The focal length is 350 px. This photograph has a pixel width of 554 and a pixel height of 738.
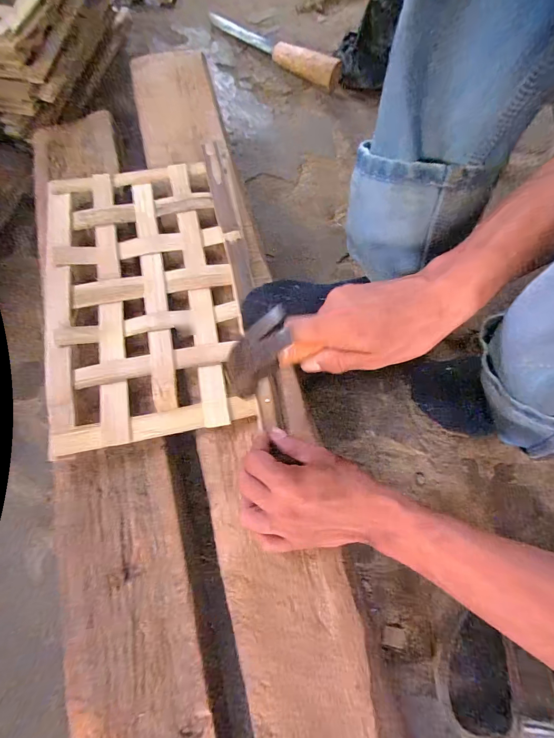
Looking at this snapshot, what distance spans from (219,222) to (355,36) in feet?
1.567

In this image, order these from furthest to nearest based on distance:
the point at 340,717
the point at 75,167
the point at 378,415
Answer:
the point at 75,167, the point at 378,415, the point at 340,717

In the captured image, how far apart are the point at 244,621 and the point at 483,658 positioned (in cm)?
22.5

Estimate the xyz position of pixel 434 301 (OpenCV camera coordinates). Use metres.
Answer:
(0.109, -0.046, 0.241)

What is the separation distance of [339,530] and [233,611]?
0.116 m

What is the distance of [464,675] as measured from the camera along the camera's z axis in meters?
0.317

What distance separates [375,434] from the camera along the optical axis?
407 millimetres

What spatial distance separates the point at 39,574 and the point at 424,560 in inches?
14.50

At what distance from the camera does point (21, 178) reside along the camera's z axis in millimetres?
491

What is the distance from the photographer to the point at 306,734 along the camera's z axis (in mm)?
269

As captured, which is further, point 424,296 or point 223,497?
point 223,497

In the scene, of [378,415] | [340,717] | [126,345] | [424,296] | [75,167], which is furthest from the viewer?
[75,167]

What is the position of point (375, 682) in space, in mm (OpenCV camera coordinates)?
(90, 289, 322)

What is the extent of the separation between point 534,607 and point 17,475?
48.1cm

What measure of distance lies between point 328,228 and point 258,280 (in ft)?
0.557

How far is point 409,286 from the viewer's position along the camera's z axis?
25.3 centimetres

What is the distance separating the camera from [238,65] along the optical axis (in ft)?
2.103

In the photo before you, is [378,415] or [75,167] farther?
[75,167]

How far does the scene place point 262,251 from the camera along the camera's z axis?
1.435ft

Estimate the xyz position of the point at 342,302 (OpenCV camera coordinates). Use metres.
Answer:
(0.049, -0.049, 0.259)

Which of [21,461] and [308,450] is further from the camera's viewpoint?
[21,461]

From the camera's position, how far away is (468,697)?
30.7 cm

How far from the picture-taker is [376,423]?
41.1 centimetres
